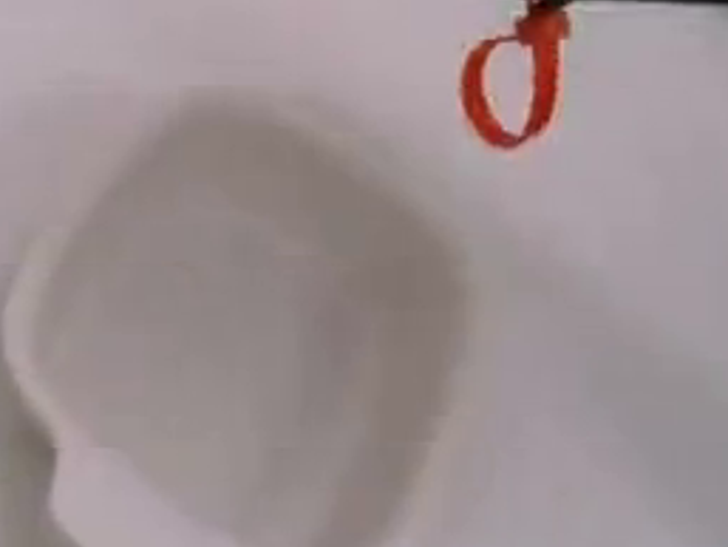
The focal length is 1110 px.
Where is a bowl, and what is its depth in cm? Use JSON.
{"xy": [236, 355], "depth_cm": 39.3}
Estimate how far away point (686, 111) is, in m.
0.712
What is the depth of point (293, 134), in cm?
43.9
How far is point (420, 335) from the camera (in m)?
0.420
